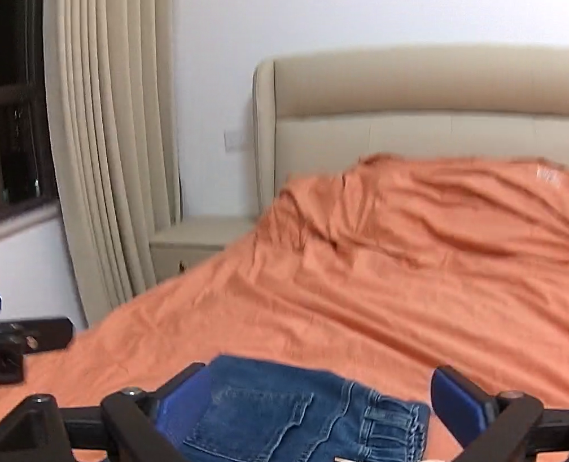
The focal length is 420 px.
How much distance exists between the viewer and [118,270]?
4.833ft

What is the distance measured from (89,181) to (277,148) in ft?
2.253

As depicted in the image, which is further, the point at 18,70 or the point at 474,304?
the point at 18,70

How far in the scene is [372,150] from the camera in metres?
1.342

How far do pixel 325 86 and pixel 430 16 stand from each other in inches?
17.77

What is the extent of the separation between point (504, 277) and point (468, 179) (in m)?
0.311

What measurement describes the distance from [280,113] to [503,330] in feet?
3.779

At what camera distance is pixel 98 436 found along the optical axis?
8.3cm

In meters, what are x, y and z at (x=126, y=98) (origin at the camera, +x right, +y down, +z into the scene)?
(-0.595, -0.503, 1.439)

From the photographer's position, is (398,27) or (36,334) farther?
(398,27)

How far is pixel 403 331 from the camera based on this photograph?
623mm

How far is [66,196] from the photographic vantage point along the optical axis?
129.8 centimetres

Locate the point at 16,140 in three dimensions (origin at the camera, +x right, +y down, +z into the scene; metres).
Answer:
(-1.095, -0.391, 1.420)

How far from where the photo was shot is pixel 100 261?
1.389 metres

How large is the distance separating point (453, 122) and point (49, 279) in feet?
4.955

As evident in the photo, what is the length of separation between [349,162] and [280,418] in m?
1.057

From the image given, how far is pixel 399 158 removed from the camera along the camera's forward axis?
1251mm

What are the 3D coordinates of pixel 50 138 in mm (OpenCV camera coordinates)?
(-813, -334, 1263)

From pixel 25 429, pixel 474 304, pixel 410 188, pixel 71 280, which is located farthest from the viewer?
pixel 71 280

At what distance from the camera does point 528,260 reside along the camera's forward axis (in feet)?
2.673

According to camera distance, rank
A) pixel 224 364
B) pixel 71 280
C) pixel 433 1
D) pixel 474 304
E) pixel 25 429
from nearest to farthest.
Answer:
pixel 25 429, pixel 224 364, pixel 474 304, pixel 433 1, pixel 71 280

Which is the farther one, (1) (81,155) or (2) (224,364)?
(1) (81,155)

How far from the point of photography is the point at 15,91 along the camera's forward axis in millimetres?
1307
